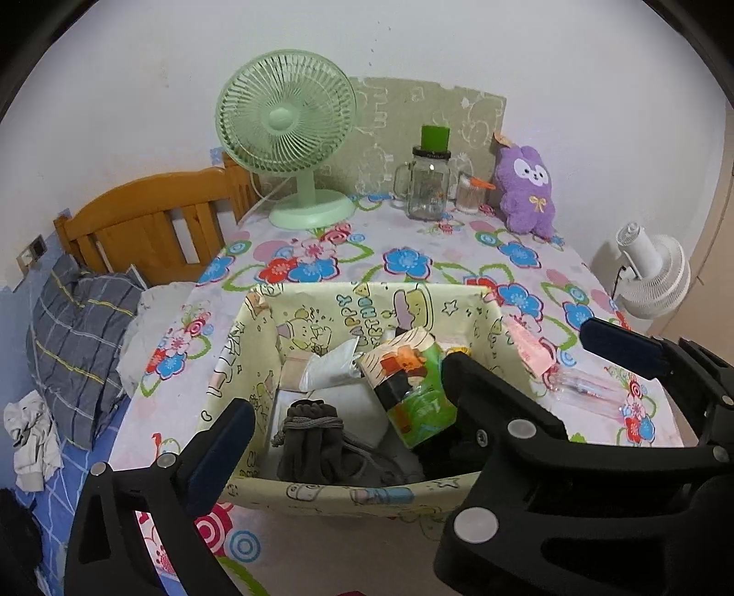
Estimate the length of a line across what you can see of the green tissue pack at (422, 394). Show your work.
True span ≈ 7.2 cm
Edges: (390, 339), (444, 430)
Span in pixels = √((444 - 390)² + (430 - 339)²) = 106 px
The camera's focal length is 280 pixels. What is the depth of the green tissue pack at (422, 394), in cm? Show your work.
Depth = focal length · true span / span in pixels = 280 · 7.2 / 106 = 19.0 cm
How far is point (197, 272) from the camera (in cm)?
72.8
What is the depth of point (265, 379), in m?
0.21
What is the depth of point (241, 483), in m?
0.11
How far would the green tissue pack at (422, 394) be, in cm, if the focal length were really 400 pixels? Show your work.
Depth = focal length · true span / span in pixels = 400 · 7.2 / 106 = 27.2 cm
